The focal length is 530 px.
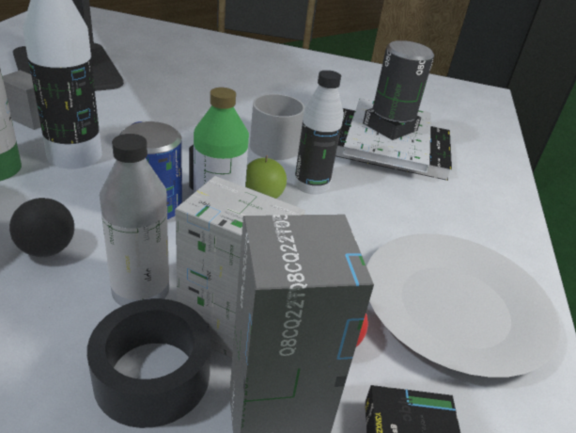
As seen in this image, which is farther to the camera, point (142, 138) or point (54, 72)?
point (54, 72)

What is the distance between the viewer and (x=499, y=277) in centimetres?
64.9

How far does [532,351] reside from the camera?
0.552 metres

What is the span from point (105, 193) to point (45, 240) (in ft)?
0.437

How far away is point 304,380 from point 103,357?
0.186 meters

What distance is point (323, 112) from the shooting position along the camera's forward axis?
0.691 metres

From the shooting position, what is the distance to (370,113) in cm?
86.3

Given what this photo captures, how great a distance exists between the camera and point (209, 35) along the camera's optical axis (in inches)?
49.21

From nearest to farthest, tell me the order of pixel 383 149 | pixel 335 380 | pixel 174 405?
pixel 335 380
pixel 174 405
pixel 383 149

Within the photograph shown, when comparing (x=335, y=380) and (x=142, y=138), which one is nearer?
(x=335, y=380)

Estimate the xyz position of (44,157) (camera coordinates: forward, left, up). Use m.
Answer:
(0.763, 0.353, 0.085)

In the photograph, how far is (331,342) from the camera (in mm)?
351

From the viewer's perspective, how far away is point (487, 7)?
2064 mm

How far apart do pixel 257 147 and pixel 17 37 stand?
65.1 cm

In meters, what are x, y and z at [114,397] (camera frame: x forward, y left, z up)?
(0.434, 0.143, -0.149)

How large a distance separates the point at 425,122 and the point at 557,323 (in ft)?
1.446

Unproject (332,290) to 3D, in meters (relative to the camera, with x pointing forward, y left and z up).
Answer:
(0.320, -0.027, -0.045)

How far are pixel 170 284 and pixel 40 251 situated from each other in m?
0.143

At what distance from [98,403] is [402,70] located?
1.992ft

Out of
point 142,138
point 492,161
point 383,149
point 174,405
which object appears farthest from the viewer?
point 492,161

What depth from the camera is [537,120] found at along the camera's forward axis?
2237 mm

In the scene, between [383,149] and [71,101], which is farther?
[383,149]

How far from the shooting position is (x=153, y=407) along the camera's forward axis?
0.438 metres
